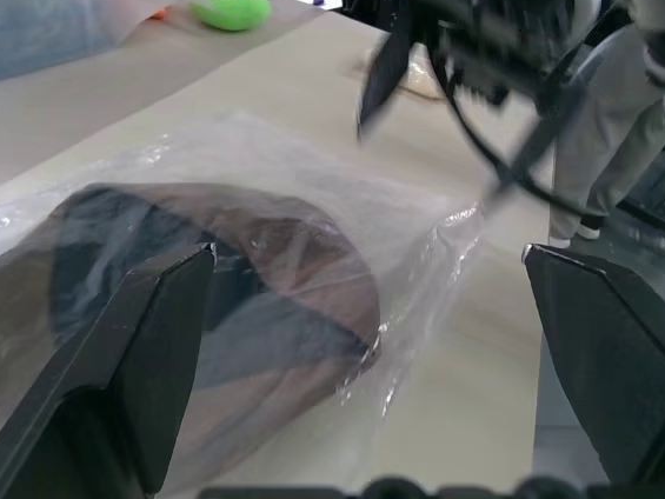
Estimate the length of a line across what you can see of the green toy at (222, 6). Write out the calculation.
Real size ≈ 9.7 cm
Opposite edges: (191, 6), (270, 6)
Size in pixels = 270 − 191 = 79 px
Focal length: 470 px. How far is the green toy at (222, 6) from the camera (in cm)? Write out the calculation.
Depth = focal length × real size ÷ size in pixels = 470 × 9.7 ÷ 79 = 57.7 cm
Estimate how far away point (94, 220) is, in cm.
26.5
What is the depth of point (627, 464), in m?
0.068
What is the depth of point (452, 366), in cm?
28.0
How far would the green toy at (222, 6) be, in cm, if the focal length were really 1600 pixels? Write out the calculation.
Depth = focal length × real size ÷ size in pixels = 1600 × 9.7 ÷ 79 = 196.5 cm
